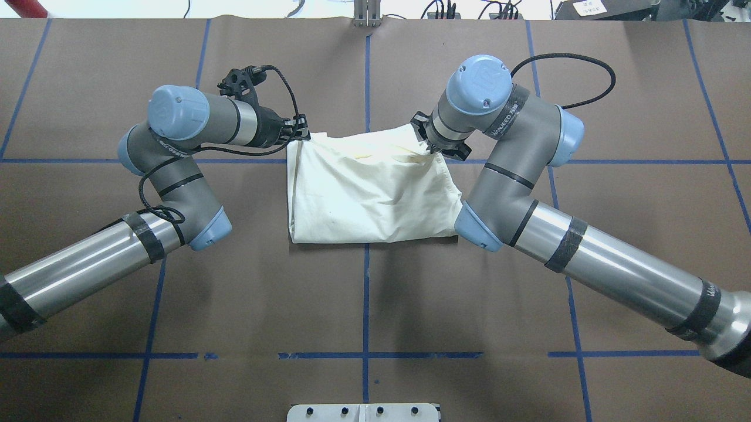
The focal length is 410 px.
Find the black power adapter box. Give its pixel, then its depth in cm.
(567, 10), 112.2 cm
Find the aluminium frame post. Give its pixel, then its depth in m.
(366, 13), 0.992 m
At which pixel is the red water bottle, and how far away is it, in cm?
(25, 9), 112.3 cm
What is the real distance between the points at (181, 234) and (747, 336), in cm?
74.9
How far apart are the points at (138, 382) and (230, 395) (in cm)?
16.7
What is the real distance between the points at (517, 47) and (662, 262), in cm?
69.3
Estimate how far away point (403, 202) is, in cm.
85.3
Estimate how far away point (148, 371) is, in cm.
74.0
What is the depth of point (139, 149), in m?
0.633
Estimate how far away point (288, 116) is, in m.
0.936
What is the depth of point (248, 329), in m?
0.768
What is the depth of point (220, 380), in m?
0.738
